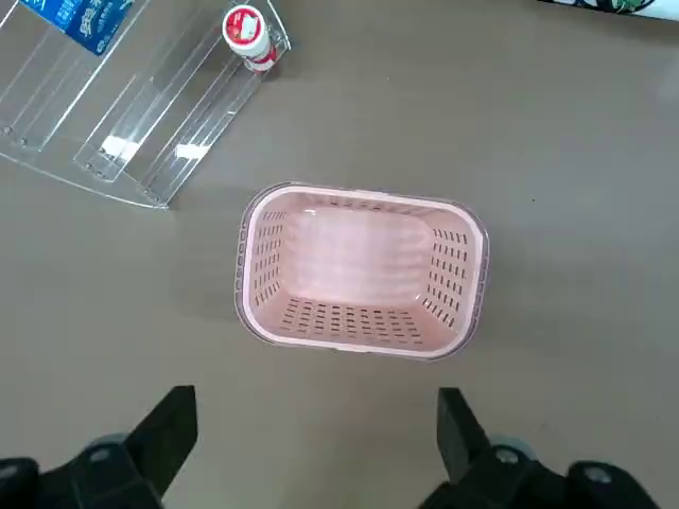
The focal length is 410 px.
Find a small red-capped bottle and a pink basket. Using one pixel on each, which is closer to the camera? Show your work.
Small red-capped bottle: pixel (246, 31), depth ≈ 51.0 cm
Pink basket: pixel (361, 270), depth ≈ 66.7 cm
Compare the depths: 51.0 < 66.7
Closer: small red-capped bottle
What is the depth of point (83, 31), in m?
0.392
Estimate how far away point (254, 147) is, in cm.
64.4
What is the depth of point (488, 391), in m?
0.705
